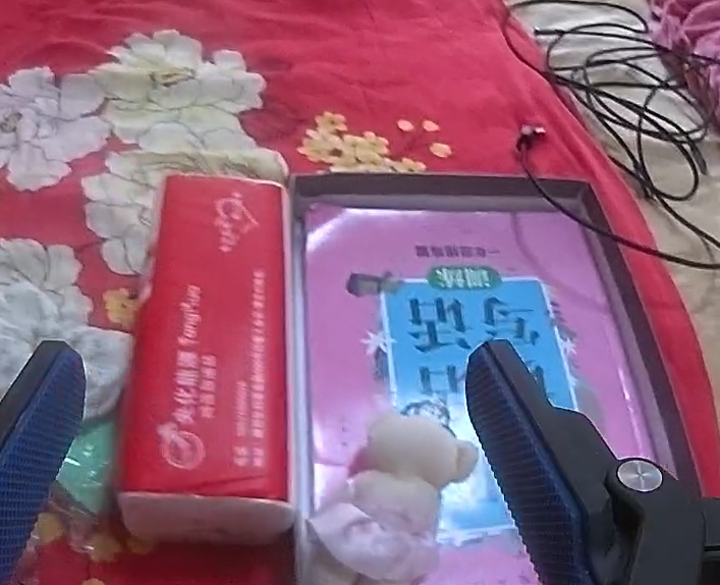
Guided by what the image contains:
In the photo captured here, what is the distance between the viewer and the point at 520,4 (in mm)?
687

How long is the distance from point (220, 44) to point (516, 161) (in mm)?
292

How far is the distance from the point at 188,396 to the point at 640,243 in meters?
0.350

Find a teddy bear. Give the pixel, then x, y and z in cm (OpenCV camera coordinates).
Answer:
[400, 488], at (2.1, 9.5, 29.6)

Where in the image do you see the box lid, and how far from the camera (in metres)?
(591, 275), 0.435 metres

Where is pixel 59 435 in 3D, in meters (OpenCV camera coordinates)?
(-0.053, 0.028, 0.103)

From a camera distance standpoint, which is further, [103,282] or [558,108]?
[558,108]

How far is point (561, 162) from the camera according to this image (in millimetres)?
506

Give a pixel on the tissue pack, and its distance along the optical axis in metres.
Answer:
[208,353], 0.275 metres

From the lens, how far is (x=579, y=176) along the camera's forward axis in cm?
49.2

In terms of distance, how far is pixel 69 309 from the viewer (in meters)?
0.360

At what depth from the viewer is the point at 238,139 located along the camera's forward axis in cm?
47.7

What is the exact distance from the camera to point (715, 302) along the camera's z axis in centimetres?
44.2

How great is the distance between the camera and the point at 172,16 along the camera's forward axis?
56.2 centimetres

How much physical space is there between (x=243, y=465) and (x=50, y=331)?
0.483 feet

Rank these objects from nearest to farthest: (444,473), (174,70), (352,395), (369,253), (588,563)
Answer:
(588,563) < (444,473) < (352,395) < (369,253) < (174,70)

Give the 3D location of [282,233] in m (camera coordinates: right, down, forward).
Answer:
(-0.040, -0.030, 0.326)

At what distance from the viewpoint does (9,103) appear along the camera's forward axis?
18.41 inches

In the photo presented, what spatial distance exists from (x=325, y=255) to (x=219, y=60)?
0.792 feet

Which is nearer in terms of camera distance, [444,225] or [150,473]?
[150,473]
